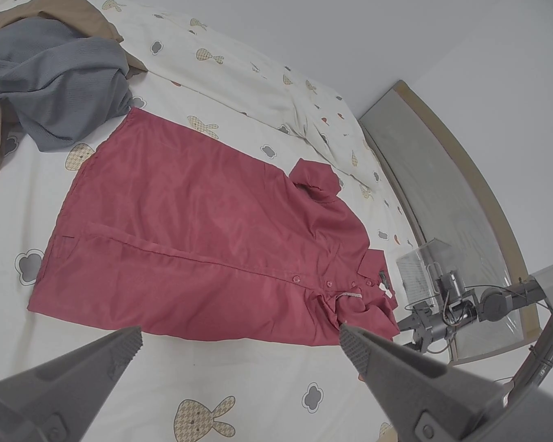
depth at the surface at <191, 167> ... 34 centimeters.
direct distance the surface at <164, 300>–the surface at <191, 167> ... 23 centimeters.
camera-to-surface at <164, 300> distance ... 20 centimeters.
